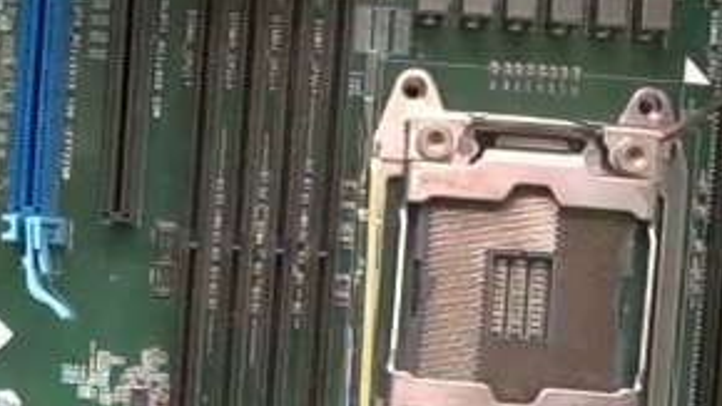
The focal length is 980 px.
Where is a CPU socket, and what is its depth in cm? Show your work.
Pixel: (529, 257)
Opposite edges: (387, 286), (678, 305)
Size in the image = sqrt((678 - 387)^2 + (305 - 286)^2) = 292 px
Physical size ≈ 7.0 cm
Distance = focal length * physical size / size in the image = 980 * 7.0 / 292 = 23.5 cm
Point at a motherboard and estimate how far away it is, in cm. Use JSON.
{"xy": [230, 240], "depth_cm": 23.3}
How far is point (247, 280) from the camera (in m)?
0.23
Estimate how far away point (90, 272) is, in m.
0.24
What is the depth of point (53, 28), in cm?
22.7
